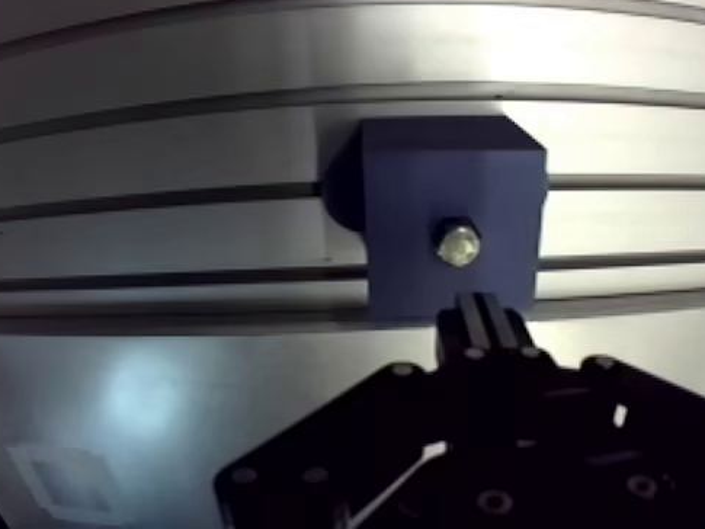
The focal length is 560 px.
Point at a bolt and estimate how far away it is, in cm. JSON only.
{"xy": [457, 236], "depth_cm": 22.1}
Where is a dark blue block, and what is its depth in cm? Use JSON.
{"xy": [454, 167], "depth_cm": 21.7}
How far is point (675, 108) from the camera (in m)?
0.274
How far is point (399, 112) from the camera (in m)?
0.275
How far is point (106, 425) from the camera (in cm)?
35.1
